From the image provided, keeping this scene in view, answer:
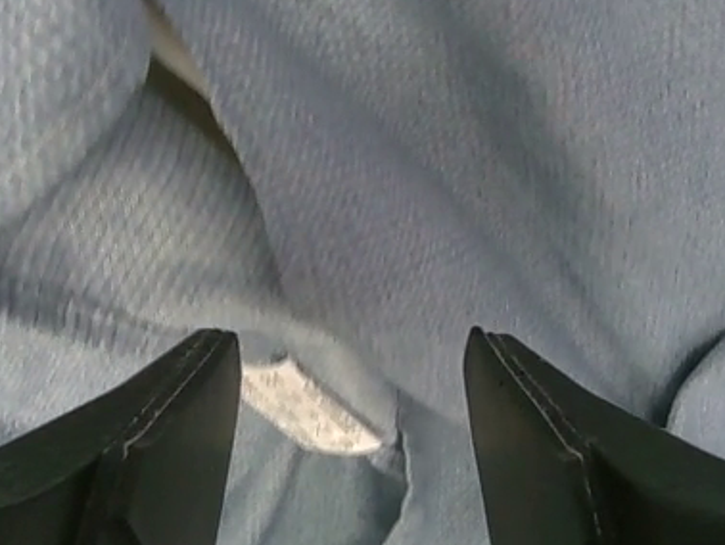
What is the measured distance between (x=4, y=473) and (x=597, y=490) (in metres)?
0.059

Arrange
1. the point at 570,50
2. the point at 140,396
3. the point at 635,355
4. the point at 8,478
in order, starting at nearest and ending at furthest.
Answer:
1. the point at 8,478
2. the point at 140,396
3. the point at 570,50
4. the point at 635,355

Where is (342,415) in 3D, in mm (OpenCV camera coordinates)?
(-6, 40, 213)

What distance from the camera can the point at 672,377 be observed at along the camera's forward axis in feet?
0.812

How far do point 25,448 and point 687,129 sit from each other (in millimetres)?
170

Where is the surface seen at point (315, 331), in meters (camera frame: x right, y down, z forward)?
(-0.011, 0.013, 0.173)

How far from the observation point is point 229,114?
14.2 cm

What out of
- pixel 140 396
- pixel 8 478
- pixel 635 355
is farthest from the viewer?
pixel 635 355

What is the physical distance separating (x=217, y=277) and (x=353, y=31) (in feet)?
0.199

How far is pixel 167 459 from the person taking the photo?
0.319ft

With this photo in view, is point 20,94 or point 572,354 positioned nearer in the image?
point 20,94

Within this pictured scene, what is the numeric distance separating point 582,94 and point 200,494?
0.127 metres

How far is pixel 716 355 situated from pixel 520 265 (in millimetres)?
81

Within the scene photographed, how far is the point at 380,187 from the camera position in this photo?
0.166 m

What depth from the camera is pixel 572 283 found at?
21.8 cm

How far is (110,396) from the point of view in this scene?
0.339 ft

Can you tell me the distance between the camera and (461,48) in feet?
0.558

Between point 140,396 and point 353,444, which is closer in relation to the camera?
point 140,396

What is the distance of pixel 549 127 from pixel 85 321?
117 mm

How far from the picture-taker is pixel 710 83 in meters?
0.183

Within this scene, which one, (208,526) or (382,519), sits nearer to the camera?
(208,526)

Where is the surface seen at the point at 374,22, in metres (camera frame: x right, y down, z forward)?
(0.003, -0.054, 0.162)

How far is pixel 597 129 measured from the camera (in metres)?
0.188
